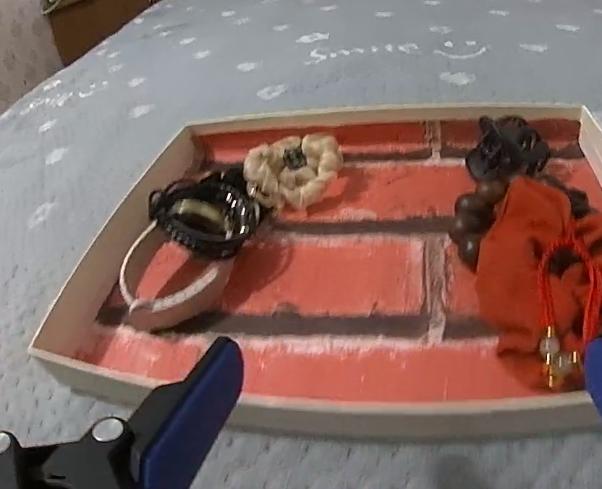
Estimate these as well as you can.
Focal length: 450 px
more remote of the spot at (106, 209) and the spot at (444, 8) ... the spot at (444, 8)
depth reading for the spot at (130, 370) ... 0.229 metres
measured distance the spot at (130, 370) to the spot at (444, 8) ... 0.748 metres
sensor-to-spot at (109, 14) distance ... 1.566 metres
